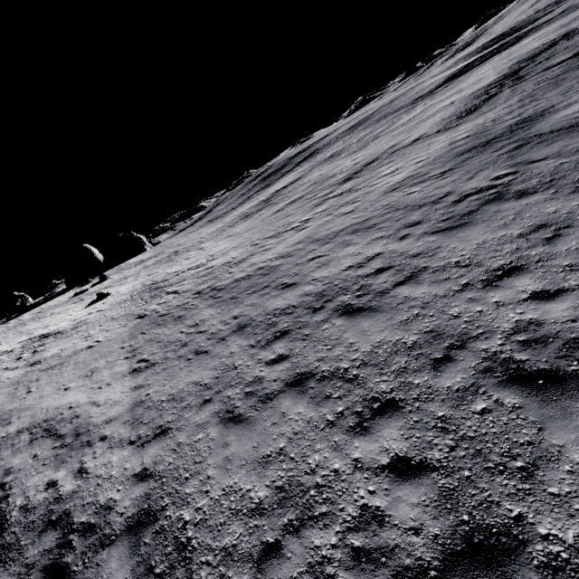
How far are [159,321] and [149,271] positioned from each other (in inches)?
917

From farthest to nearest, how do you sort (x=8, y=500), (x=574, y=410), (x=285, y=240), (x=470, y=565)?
(x=285, y=240), (x=8, y=500), (x=574, y=410), (x=470, y=565)

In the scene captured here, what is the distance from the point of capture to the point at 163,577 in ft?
15.2

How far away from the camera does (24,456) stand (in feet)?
30.4

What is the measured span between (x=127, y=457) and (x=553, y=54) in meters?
33.1

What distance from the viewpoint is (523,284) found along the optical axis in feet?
19.2

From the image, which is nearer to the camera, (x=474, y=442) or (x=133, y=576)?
(x=474, y=442)

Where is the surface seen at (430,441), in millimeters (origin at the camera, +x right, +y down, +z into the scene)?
(2120, 2298, 4363)

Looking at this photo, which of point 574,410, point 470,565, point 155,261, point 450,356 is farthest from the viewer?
point 155,261

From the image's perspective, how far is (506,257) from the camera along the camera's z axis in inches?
265

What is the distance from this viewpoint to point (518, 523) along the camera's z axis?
325cm

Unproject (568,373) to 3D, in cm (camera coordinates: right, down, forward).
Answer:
(403, 121, 418)

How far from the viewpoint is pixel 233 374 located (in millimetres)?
8180

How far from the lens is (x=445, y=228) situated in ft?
29.9

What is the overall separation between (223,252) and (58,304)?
33.2m

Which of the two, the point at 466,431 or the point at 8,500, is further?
the point at 8,500

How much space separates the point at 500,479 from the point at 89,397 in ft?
41.3

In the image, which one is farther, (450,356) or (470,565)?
(450,356)

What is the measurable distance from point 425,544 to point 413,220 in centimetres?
962

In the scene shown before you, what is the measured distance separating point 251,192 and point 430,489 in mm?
70361

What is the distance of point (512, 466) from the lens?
3670 mm

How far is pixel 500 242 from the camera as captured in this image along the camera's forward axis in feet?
23.7

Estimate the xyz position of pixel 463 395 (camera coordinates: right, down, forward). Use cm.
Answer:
(280, 171, 466)
